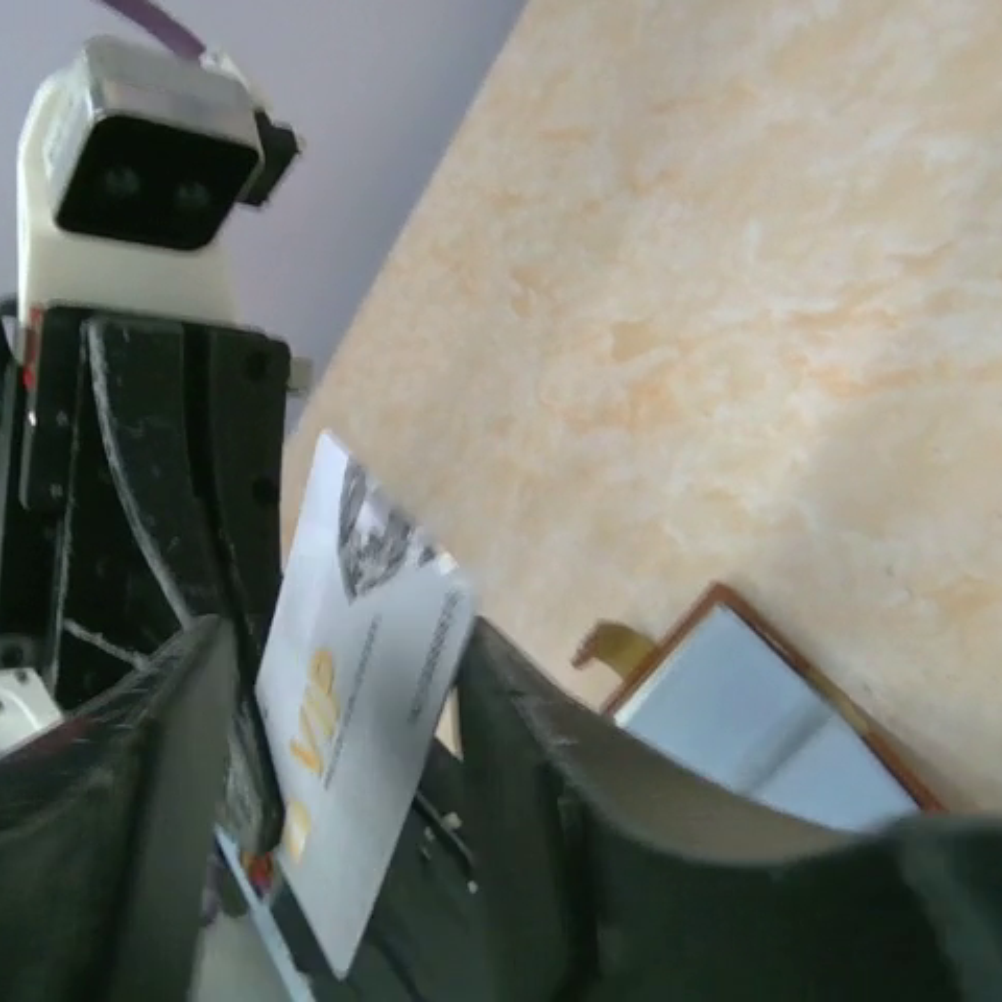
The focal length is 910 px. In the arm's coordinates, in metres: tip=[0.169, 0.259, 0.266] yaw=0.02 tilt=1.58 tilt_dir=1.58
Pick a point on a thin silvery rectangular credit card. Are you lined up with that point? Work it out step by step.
Thin silvery rectangular credit card: at (374, 614)
Going straight down, the gripper lands at: (355, 637)
Error right in the image ≈ 0.006 m
Error up in the image ≈ 0.001 m
Image right, in the arm's axes = (cos(yaw), sin(yaw)) = (cos(0.02), sin(0.02)) = (1.000, 0.020)
Image up, in the arm's axes = (-sin(yaw), cos(yaw)) = (-0.020, 1.000)
Move = error right × image right + error up × image up = 0.006 × (1.000, 0.020) + 0.001 × (-0.020, 1.000) = (0.006, 0.001) m
New position = tip + move = (0.169, 0.259) + (0.006, 0.001) = (0.175, 0.260) m
Distance to move = √(0.006² + 0.001²) = 0.006 m
Lined up (within 0.02 m)? 0.006 < 0.02, so yes
